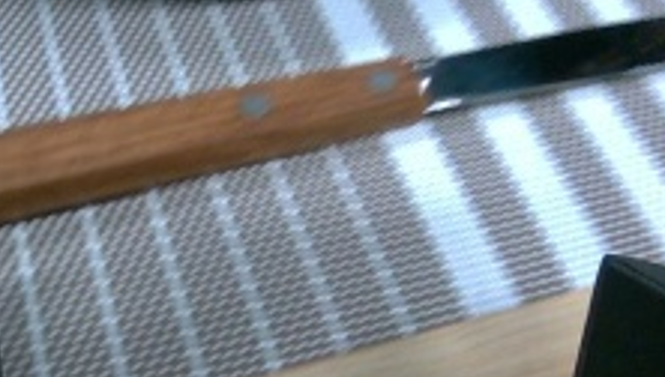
Can you tell how much farther the camera is from the knife at (298, 100) than from the surface at (645, 297)?
Answer:
44 millimetres.
The surface at (615, 151) and the surface at (97, 219): which is further from the camera?
Answer:
The surface at (615, 151).
Estimate the camera's range to the surface at (642, 70).
Answer:
168 millimetres.
By what amount is the surface at (354, 127) deeper than the surface at (79, 243)?
Answer:
20 millimetres.
dist the surface at (645, 297) to the knife at (298, 100)?
Answer:
70 millimetres.
Give the depth of the surface at (322, 91) relative to the camera.
Answer:
133 millimetres.
